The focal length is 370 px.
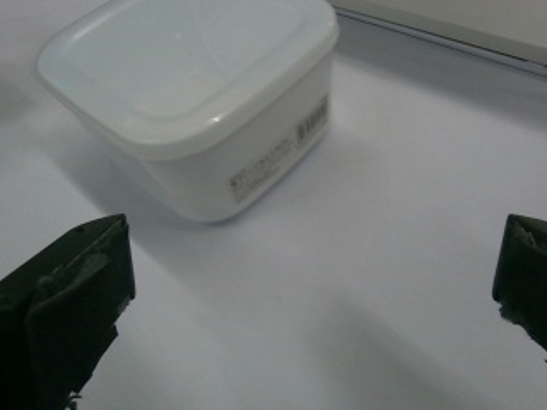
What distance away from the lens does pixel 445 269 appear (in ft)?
0.506

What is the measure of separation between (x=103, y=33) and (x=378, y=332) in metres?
0.189

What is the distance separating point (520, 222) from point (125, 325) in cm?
15.2

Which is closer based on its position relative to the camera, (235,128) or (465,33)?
(235,128)

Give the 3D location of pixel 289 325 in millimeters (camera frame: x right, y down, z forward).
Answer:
(7, 49, 151)

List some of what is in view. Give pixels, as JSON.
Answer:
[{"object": "container", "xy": [192, 94]}]

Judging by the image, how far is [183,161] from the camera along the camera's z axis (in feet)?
0.446

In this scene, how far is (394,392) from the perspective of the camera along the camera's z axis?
13.2 centimetres

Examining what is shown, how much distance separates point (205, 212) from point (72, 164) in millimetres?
109

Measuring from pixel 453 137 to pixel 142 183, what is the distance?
0.164m

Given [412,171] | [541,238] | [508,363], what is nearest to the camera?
[541,238]

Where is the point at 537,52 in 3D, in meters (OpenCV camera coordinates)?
(0.145, -0.084, 0.200)

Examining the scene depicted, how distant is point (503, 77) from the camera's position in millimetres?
211

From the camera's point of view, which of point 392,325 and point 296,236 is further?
point 296,236

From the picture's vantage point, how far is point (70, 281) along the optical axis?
6.7 cm

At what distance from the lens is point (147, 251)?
0.183 meters

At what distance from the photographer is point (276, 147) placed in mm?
167

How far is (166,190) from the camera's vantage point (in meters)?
0.161
